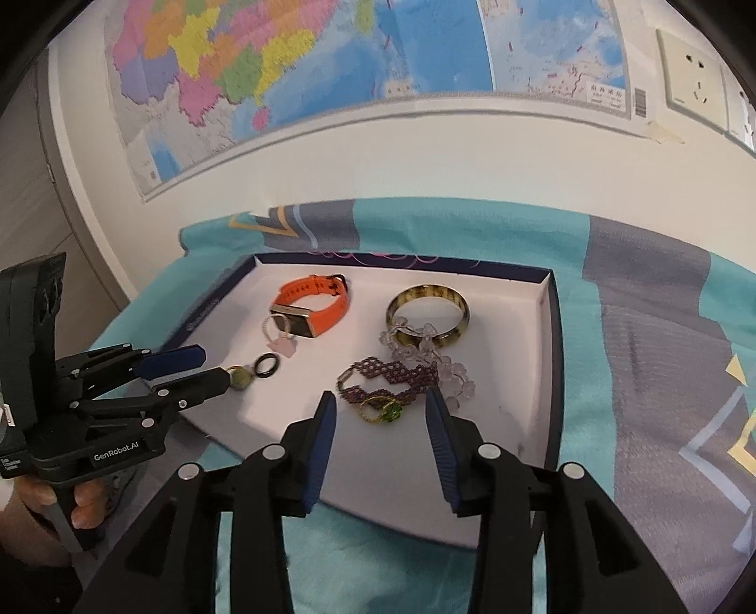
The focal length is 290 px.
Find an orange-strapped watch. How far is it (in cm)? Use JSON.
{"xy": [308, 322], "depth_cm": 21.0}
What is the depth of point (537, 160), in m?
0.21
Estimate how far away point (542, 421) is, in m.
0.14
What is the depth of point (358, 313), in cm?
23.2
